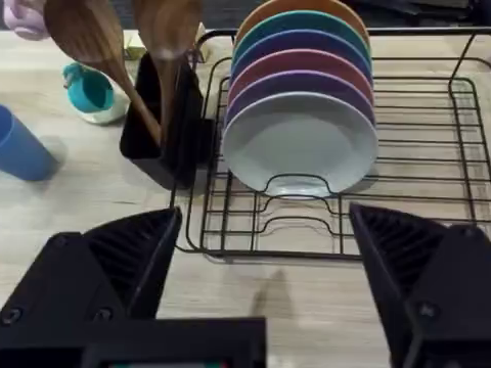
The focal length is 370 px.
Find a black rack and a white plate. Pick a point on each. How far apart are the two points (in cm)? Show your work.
Black rack: at (461, 151), depth ≈ 50.9 cm
White plate: at (300, 133), depth ≈ 42.4 cm
Offset across the image ≈ 23.0 cm
Depth offset = 50.9 − 42.4 = 8.5 cm
Total distance = √(offset across the image² + depth offset²) = √(23.0² + 8.5²) = 24.5 cm
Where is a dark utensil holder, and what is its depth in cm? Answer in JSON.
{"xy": [168, 164], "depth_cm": 41.0}
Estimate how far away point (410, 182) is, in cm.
50.0
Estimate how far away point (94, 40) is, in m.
0.389
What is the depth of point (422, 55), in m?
0.580
